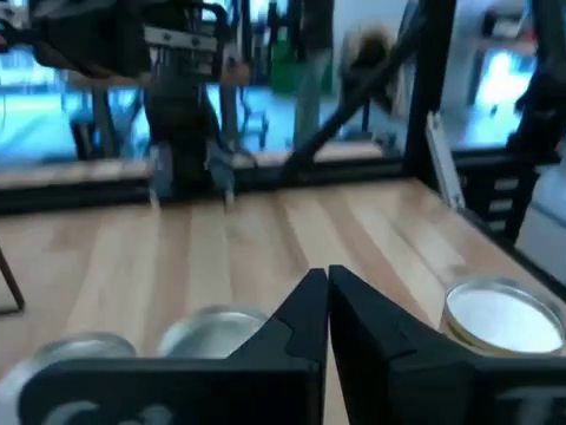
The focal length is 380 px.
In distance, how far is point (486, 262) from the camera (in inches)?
16.76

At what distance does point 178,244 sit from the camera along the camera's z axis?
0.467m

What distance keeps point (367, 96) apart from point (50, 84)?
11.503ft

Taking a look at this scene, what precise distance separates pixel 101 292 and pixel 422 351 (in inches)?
15.68

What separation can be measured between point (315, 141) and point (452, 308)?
38.5 cm

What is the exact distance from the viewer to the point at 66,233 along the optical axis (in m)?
0.495

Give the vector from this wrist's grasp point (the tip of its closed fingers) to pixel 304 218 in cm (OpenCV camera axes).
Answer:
(1.8, -1.1, 41.0)

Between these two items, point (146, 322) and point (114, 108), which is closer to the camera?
point (146, 322)

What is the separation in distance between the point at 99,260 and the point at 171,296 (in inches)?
4.66

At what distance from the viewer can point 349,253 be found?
447 millimetres

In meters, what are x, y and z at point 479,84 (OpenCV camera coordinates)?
(1.949, -1.270, 3.739)

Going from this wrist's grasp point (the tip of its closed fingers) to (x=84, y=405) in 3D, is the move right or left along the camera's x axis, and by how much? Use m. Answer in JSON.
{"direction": "left", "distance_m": 0.031}

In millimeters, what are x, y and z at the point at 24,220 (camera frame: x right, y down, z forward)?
(-354, 11, 524)

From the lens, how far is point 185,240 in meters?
0.478

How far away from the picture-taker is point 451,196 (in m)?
0.548

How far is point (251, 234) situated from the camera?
0.487 meters

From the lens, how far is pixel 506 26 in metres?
3.276

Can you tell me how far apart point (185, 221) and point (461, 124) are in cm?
352.1

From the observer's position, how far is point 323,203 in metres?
0.557

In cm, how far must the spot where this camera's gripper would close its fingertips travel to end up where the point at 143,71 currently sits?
24.2

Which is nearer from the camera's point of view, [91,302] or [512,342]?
[512,342]

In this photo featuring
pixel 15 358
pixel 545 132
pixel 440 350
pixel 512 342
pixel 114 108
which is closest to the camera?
pixel 440 350

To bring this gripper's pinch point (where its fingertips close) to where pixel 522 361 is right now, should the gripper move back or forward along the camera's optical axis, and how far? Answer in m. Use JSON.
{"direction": "back", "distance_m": 0.074}

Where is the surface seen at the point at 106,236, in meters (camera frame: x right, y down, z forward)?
(-0.223, 0.031, 0.486)

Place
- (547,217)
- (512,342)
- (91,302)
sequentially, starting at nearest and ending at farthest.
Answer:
(512,342) < (91,302) < (547,217)

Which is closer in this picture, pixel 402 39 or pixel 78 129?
pixel 402 39

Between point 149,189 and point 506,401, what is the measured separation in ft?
1.893
